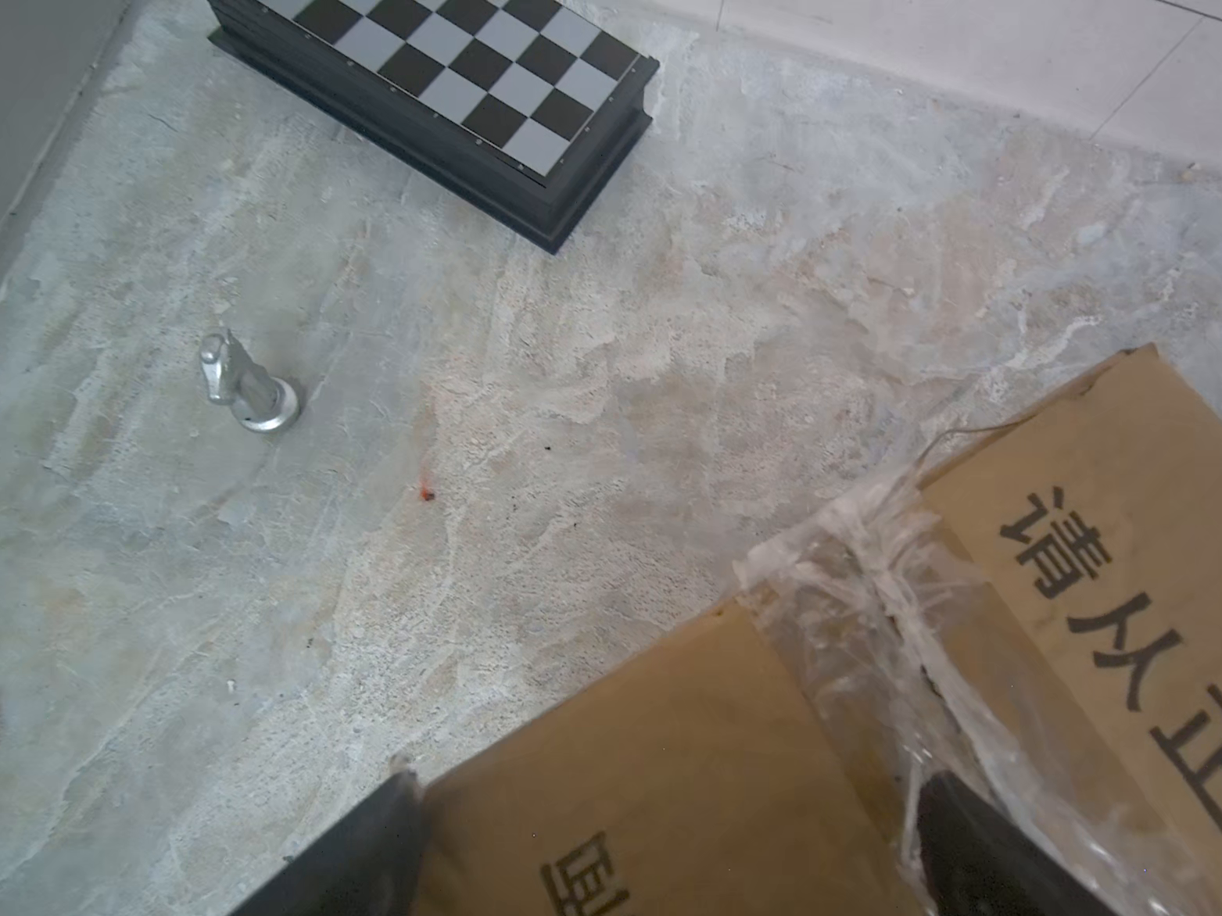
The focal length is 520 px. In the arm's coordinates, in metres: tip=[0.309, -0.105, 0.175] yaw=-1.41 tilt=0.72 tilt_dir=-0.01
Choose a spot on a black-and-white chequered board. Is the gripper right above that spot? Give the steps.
Black-and-white chequered board: at (464, 88)
Going straight down, the gripper lands at: (613, 696)
Gap right in the picture ~ -0.091 m
Gap up in the picture ~ 0.313 m
Picture right, in the arm's axes = (cos(yaw), sin(yaw)) = (cos(-1.41), sin(-1.41)) = (0.160, -0.987)
Picture up, in the arm's axes = (-sin(yaw), cos(yaw)) = (0.987, 0.160)
Move = gap right * picture right + gap up * picture up = -0.091 * (0.160, -0.987) + 0.313 * (0.987, 0.160) = (0.294, 0.140) m
Goal = tip + move = (0.309, -0.105) + (0.294, 0.140) = (0.603, 0.035) m
Distance to move = sqrt(0.294**2 + 0.140**2) = 0.326 m
Lined up (within 0.02 m)? 0.326 >= 0.02, so no
